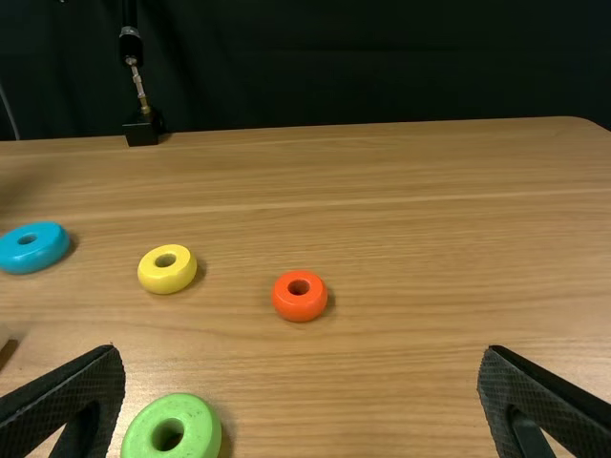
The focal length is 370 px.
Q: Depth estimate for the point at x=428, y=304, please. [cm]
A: 29.3
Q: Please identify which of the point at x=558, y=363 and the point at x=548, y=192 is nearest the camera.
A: point at x=558, y=363
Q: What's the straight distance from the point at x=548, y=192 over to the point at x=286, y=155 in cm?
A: 32.5
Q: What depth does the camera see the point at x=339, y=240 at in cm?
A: 36.2
